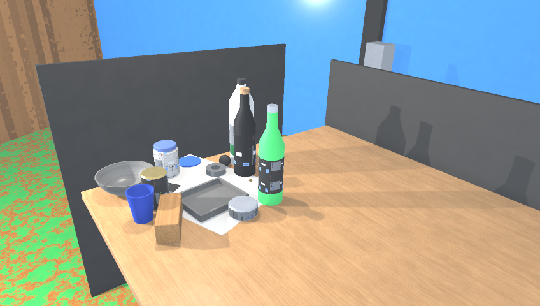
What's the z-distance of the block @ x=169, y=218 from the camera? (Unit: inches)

36.0 inches.

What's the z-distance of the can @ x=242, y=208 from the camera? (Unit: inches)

39.6 inches.

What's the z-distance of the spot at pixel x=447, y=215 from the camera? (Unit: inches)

41.8 inches.

